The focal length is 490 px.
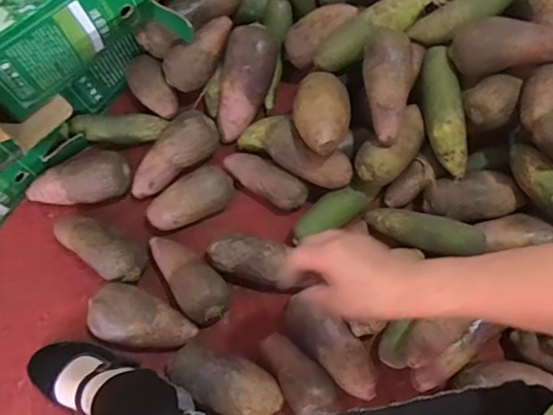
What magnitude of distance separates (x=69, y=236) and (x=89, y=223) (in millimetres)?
38

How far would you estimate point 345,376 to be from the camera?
657 millimetres

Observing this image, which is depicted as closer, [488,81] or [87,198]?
[488,81]

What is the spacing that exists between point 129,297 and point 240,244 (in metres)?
0.17

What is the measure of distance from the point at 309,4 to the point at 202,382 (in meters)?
0.64

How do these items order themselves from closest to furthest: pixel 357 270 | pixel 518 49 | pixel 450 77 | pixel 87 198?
pixel 357 270
pixel 518 49
pixel 450 77
pixel 87 198

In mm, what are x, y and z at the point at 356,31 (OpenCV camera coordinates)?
(125, -272, 747)

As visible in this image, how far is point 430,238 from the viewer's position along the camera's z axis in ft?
2.31

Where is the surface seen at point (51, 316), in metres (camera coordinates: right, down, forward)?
(-0.353, 0.173, 0.796)

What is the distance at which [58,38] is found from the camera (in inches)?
27.34

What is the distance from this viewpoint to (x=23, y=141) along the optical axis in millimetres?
757

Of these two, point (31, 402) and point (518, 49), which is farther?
point (31, 402)

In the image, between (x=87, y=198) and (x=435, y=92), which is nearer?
(x=435, y=92)

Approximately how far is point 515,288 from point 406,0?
544 millimetres

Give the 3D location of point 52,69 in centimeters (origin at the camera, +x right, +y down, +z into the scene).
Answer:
(-31.9, -19.8, 72.4)

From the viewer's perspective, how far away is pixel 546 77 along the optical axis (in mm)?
649

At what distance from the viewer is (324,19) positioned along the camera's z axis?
785 mm

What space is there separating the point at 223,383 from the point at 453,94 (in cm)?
53.4

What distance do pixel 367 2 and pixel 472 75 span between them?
24.3 cm

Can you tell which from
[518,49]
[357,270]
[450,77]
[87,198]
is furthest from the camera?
[87,198]

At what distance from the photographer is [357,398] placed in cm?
66.3

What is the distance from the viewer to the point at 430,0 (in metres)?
0.74

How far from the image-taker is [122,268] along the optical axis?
74.0 centimetres
